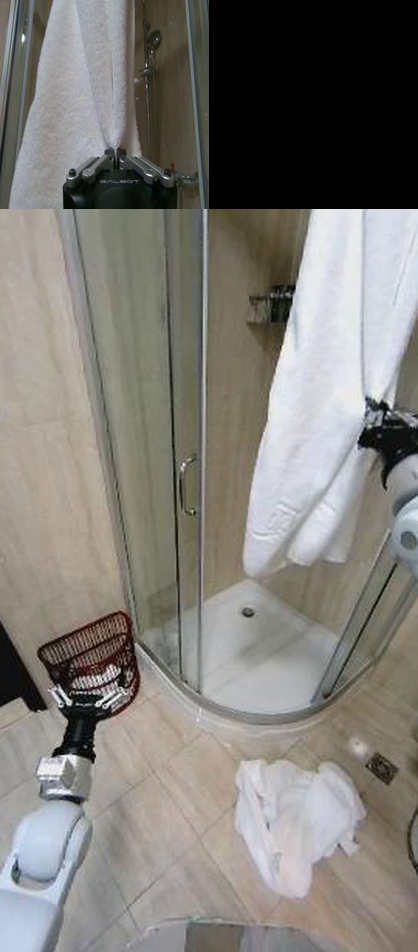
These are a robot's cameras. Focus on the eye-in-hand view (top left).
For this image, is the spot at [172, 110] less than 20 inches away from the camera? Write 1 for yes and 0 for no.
0
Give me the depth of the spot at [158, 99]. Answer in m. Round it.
I'd say 0.96 metres.
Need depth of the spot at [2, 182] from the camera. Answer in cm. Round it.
The spot at [2, 182] sits about 67 centimetres away.
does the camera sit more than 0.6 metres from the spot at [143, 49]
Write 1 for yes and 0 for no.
1
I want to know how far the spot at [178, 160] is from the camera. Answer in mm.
The spot at [178, 160] sits about 820 millimetres away.
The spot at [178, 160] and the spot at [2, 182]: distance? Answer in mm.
Around 927 millimetres, point to point.
